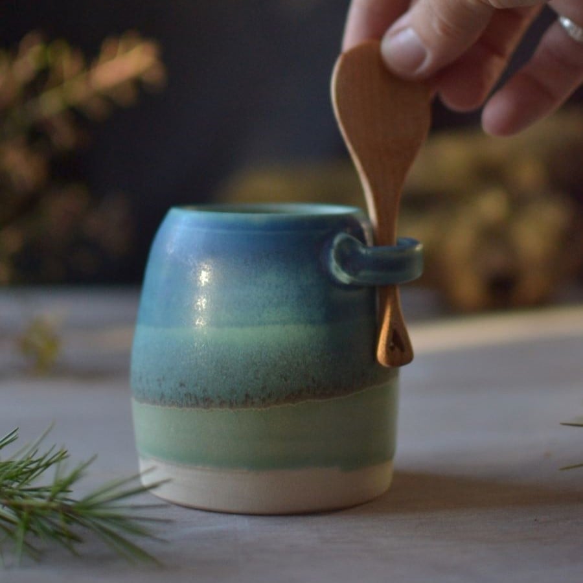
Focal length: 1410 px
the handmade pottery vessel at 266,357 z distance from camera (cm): 43.6
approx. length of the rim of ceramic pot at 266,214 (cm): 6.1
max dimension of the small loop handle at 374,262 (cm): 2.9
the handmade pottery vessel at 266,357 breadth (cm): 8.2
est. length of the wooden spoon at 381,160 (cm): 10.7
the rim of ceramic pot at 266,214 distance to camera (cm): 44.1
